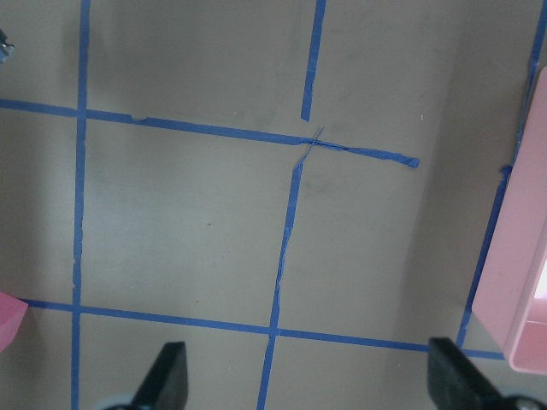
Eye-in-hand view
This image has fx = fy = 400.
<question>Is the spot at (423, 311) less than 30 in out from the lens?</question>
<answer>Yes.</answer>
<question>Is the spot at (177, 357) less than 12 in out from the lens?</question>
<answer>Yes.</answer>
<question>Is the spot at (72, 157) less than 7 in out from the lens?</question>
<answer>No.</answer>
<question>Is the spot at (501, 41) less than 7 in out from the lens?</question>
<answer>No.</answer>
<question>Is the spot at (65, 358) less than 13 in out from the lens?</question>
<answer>No.</answer>
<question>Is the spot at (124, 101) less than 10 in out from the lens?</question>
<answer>No.</answer>
